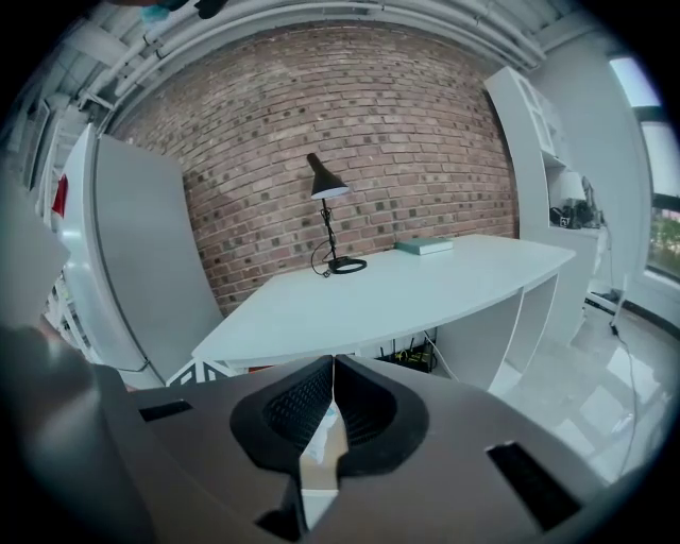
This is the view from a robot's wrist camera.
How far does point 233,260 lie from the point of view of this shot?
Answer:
76.4cm
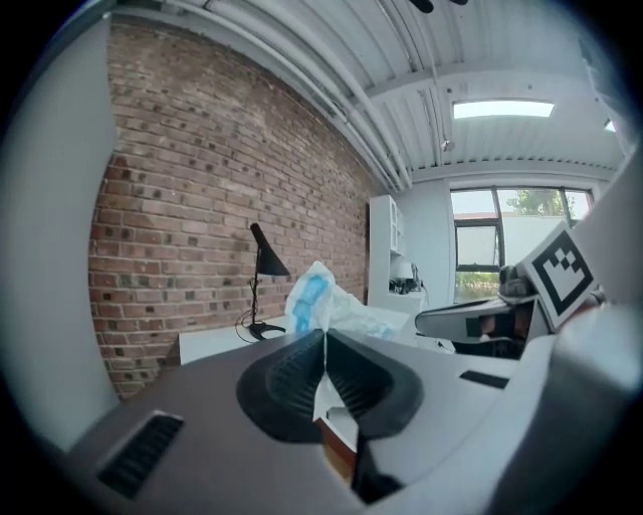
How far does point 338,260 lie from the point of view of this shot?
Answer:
135.8cm
